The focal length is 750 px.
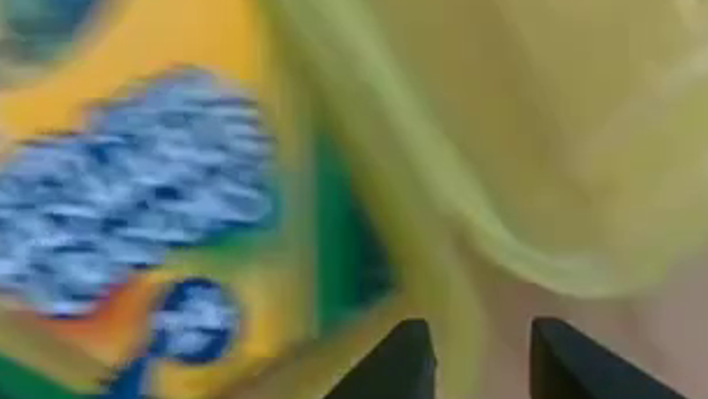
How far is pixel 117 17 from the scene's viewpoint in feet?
0.422

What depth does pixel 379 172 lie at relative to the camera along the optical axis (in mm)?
171

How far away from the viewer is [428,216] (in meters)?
0.174

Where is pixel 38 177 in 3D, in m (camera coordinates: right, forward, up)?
(-0.052, 0.129, 0.004)

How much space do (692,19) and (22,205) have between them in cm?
15.2

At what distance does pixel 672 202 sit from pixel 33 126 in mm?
141

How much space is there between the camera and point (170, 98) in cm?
13.1

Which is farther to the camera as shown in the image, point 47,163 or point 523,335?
point 523,335

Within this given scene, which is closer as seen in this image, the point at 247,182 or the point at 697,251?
the point at 247,182

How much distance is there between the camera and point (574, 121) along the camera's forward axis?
6.92 inches

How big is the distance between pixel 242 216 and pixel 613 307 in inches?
3.83

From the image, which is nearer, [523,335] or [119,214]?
[119,214]

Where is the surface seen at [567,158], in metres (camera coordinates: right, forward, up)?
(0.051, 0.176, 0.010)

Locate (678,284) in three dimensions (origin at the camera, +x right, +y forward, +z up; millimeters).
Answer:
(81, 180, -21)

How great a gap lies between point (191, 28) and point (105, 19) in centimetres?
1.4

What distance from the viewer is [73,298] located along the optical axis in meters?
0.131

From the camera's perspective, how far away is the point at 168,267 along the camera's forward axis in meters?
0.133

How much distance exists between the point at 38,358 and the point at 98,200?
29 millimetres

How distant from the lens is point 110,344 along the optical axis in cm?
13.3

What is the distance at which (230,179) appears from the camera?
0.437 ft

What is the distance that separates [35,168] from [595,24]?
12.4 cm
